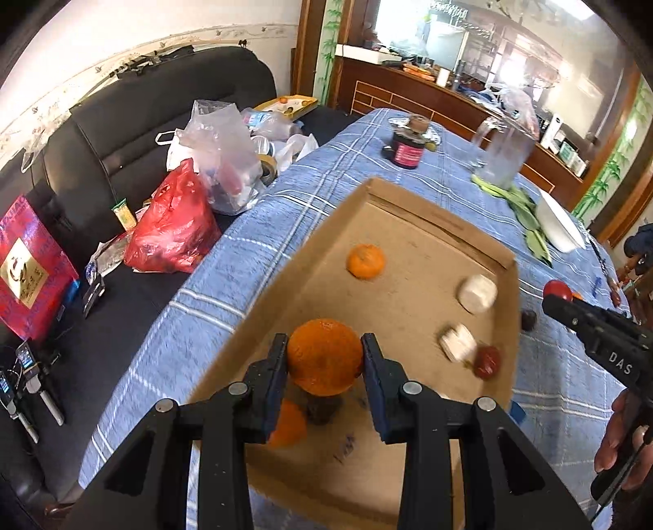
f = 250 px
**Can you work out the 3D position of the red label relative to the camera? Please use x right, y up, z backward and give the numbers in mm.**
(128, 187, -348)

